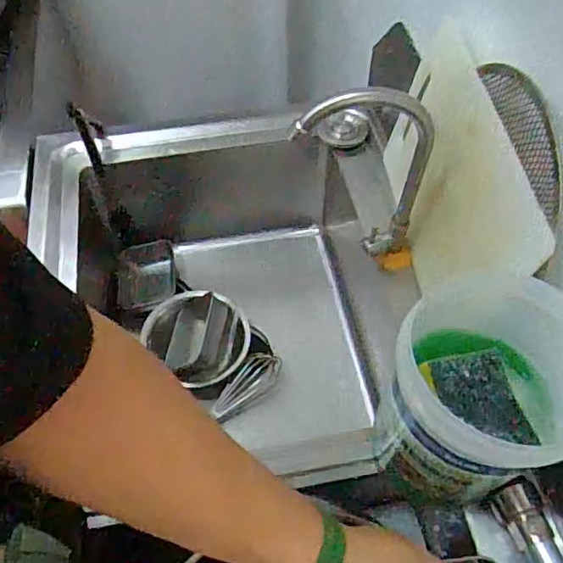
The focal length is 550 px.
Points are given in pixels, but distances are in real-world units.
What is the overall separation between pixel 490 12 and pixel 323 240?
1.666 ft

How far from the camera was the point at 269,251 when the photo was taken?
3.441 feet

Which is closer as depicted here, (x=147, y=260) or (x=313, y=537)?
(x=313, y=537)

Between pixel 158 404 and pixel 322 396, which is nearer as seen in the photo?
pixel 158 404

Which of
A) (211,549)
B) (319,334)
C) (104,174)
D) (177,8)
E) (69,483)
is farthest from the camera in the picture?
(177,8)

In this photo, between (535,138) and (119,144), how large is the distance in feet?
2.08

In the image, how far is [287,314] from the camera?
40.54 inches

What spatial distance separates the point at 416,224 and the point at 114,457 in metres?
0.50

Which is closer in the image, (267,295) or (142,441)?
(142,441)

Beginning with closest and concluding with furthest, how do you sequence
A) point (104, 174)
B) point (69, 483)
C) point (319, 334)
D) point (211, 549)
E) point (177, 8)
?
1. point (69, 483)
2. point (211, 549)
3. point (104, 174)
4. point (319, 334)
5. point (177, 8)

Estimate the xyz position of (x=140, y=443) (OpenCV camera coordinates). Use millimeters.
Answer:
(-85, 97, 327)

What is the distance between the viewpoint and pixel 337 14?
119.1 centimetres

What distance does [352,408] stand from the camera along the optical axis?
3.081 ft

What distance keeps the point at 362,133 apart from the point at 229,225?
0.31m

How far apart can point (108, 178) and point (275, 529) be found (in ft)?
2.26

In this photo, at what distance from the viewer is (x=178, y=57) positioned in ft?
5.00

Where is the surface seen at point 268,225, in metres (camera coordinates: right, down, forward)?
(-0.025, -0.109, 1.056)

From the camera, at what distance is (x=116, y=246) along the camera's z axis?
1.01m

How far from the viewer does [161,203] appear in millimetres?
972

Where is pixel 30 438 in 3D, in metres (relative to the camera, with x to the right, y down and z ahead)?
(-0.138, 0.087, 0.301)

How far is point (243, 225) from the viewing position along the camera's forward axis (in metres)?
1.05

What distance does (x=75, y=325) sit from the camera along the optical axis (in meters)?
0.31

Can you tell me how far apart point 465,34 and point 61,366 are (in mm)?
614
